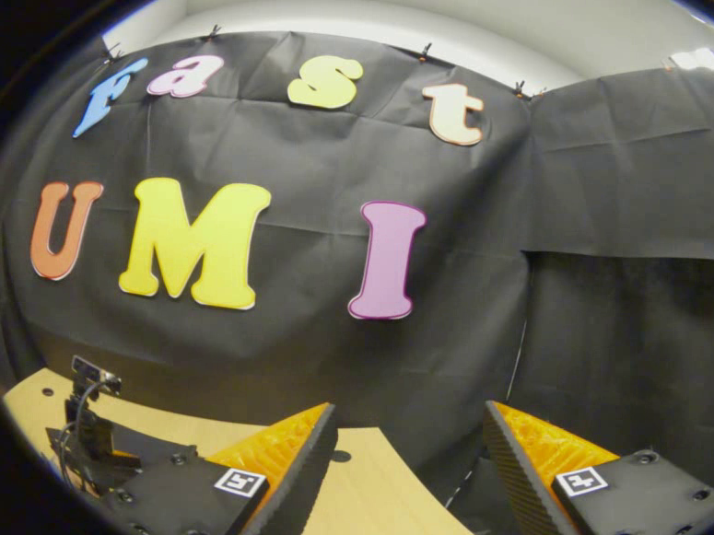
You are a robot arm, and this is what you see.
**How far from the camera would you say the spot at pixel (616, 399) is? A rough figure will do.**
roughly 461 millimetres

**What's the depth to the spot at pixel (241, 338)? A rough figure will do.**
roughly 665 millimetres

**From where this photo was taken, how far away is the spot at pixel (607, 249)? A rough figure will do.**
roughly 537 millimetres

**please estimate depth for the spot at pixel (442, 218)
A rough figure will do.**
roughly 770 millimetres

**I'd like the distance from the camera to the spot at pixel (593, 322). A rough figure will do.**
roughly 589 millimetres

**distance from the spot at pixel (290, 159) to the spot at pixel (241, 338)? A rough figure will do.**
roughly 515 millimetres

